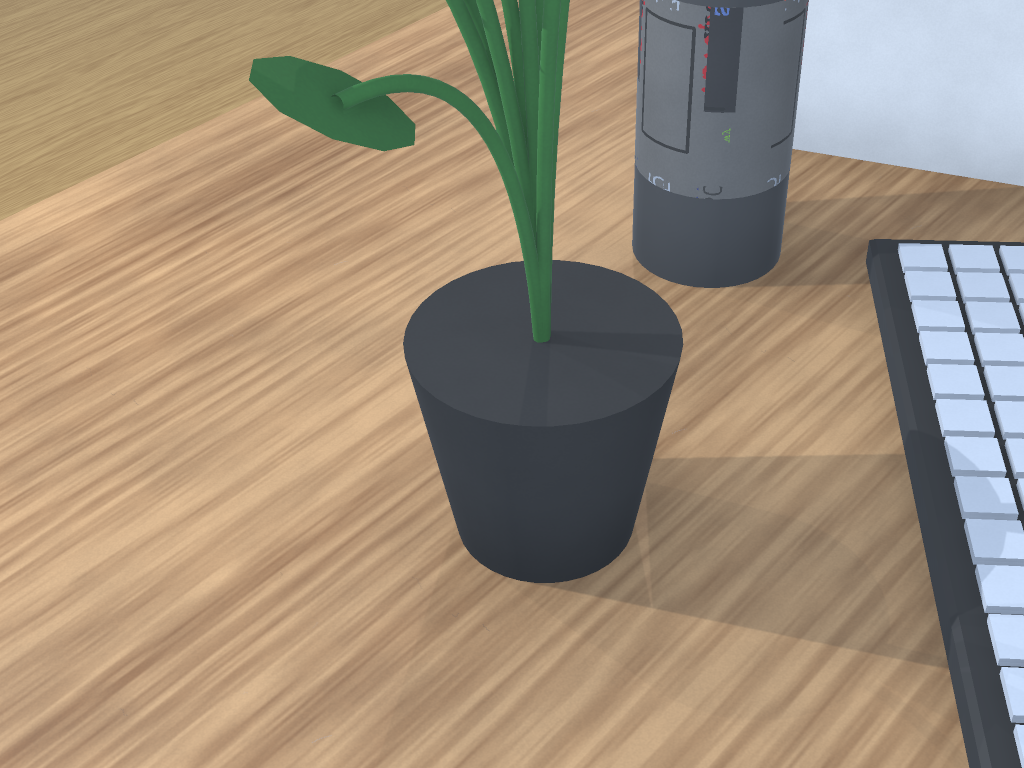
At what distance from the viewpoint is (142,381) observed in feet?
1.670

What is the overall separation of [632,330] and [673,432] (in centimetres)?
8.4

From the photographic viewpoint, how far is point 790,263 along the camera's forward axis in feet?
1.832

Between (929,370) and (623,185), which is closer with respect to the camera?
(929,370)

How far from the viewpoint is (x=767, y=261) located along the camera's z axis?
21.63 inches

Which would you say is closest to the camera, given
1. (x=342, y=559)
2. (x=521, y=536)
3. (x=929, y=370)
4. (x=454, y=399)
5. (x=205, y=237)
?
(x=454, y=399)

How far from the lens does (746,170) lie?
1.691 ft

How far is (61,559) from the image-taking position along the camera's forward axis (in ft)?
1.439

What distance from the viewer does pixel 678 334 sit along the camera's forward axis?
1.318 ft

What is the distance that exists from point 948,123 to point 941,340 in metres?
0.149

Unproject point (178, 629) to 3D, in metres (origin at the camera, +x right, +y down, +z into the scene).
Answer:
(-0.099, 0.073, 0.414)

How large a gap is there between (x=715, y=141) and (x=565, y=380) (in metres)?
0.160

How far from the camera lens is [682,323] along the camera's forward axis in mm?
529

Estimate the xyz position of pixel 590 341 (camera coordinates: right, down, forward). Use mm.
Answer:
(22, -12, 400)

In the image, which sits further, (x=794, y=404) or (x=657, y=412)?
(x=794, y=404)

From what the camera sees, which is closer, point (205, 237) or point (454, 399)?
point (454, 399)

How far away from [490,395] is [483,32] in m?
0.097

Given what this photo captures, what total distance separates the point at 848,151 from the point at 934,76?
0.169 feet

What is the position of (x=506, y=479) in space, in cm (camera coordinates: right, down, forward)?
(-0.2, 2.7, 39.0)

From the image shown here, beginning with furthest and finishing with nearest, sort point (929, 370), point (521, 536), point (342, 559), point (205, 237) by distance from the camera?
point (205, 237) → point (929, 370) → point (342, 559) → point (521, 536)

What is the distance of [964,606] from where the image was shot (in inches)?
15.55

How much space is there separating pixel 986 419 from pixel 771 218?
0.124 meters

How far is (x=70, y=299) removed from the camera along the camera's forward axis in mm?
552
